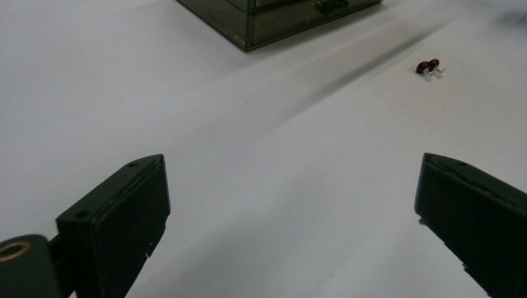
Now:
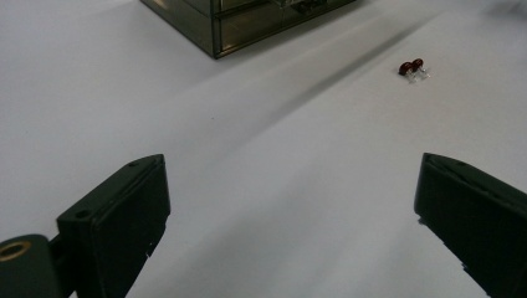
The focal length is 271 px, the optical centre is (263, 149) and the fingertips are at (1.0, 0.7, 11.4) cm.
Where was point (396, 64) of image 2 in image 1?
[414, 63]
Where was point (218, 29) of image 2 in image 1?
[251, 23]
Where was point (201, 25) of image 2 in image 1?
[236, 20]
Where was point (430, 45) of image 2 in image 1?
[445, 47]
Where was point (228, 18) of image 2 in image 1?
[261, 13]
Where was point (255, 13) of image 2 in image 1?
[285, 11]
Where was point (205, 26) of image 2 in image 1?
[240, 21]
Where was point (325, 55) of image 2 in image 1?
[346, 53]
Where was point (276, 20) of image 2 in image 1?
[302, 19]
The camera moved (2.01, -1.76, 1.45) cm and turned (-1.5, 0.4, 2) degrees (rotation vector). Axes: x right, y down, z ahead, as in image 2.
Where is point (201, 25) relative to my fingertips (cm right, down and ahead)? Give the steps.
Same point in image 1: (236, 20)
Lens distortion: small
Corrected for the turn = (236, 20) rotated by (1.5, -0.4, -2) degrees = (229, 12)
Disparity in x = 229 − 201 = 28 px
Pixels from centre = 229 − 263 = -34 px
Depth = (focal length × move right − pixels from centre × move ahead) / disparity = (271 × 2.01 − (-34) × 1.45) / 28 = (544.71 − (-49.3)) / 28 = 594.01 / 28 = 21.2 cm
Right of the camera = (x − centre x) × depth / focal length = (201 − 263) × 21.2 / 271 = -4.9 cm
Down from the camera = (y − centre y) × depth / focal length = (25 − 149) × 21.2 / 271 = -9.7 cm
From the fingertips = (right, down, depth) − fingertips = (-4.9, -9.7, 21.2) − (1.0, 0.7, 11.4) = (-5.9, -10.4, 9.8) cm
Between the fingers? no
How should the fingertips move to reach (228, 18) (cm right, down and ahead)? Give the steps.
Same point in image 1: (261, 13)
Lens distortion: small
Corrected for the turn = (261, 13) rotated by (1.5, -0.4, -2) degrees = (254, 4)
Disparity in x = 254 − 228 = 26 px
Pixels from centre = 254 − 263 = -9 px
Depth = (focal length × move right − pixels from centre × move ahead) / disparity = (271 × 2.01 − (-9) × 1.45) / 26 = (544.71 − (-13.05)) / 26 = 557.76 / 26 = 21.5 cm
Right of the camera ≈ -2.9 cm
Down from the camera ≈ -10.5 cm
From the fingertips = (right, down, depth) − fingertips = (-2.9, -10.5, 21.5) − (1.0, 0.7, 11.4) = (-3.9, -11.2, 10.1) cm
Between the fingers? no
